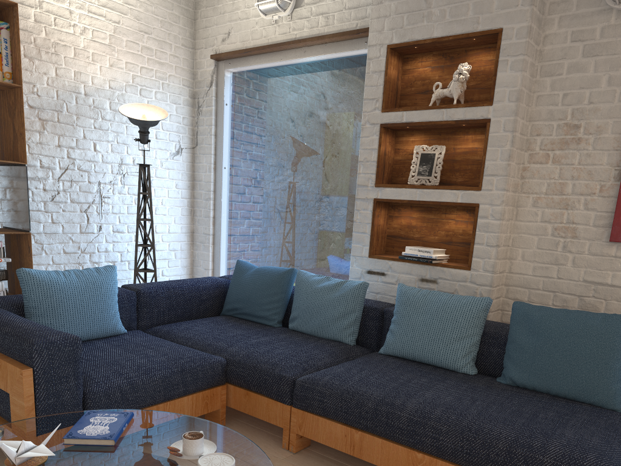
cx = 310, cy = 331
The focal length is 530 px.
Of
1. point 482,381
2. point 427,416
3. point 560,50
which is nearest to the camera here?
point 427,416

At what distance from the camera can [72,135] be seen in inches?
146

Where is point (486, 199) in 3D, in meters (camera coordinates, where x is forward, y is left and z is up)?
(2.89, -0.96, 0.72)

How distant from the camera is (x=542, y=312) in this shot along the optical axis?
2.45m

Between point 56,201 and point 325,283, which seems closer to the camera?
point 325,283

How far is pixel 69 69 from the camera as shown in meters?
3.61

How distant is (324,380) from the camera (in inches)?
97.6

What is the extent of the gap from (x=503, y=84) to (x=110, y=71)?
2746 mm

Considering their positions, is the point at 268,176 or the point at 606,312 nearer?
the point at 606,312

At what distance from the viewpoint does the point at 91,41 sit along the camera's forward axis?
3.69m

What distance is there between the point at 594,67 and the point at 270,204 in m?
2.37

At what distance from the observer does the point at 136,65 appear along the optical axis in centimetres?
398

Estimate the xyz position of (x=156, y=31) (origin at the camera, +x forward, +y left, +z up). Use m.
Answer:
(4.06, 1.18, 2.30)

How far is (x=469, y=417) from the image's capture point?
2.10 m

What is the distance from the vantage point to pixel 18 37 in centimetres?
296

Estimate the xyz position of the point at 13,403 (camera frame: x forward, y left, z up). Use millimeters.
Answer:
(2048, 1150, -279)

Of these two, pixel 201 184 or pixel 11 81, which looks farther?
pixel 201 184

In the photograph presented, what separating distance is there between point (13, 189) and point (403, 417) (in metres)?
2.76

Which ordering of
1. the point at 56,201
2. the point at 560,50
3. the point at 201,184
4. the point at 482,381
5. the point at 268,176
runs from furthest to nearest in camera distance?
1. the point at 201,184
2. the point at 268,176
3. the point at 56,201
4. the point at 560,50
5. the point at 482,381

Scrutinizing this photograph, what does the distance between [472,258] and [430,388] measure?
3.23ft

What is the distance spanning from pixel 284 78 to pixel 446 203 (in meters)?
1.77

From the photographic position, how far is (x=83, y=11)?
142 inches

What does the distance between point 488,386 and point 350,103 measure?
2.24 metres
